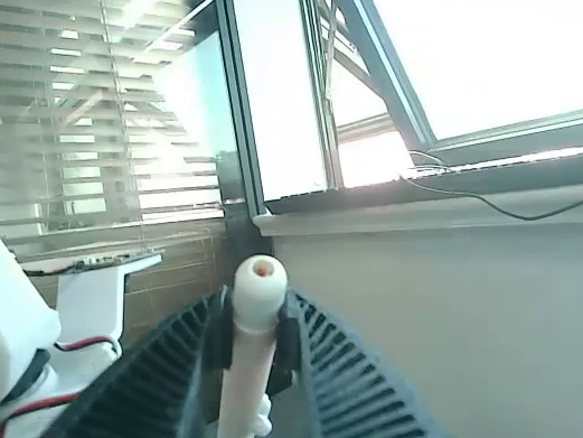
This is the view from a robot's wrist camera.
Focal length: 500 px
Between the surface at [217, 195] and the surface at [154, 356], the one that comes first in depth is the surface at [154, 356].
Between the surface at [569, 233] and the surface at [31, 74], the one that comes first in depth is the surface at [569, 233].
Between the surface at [274, 182] and the surface at [317, 351], the one that comes first in depth is the surface at [317, 351].
The surface at [510, 72] sits 0.824 meters from the camera.
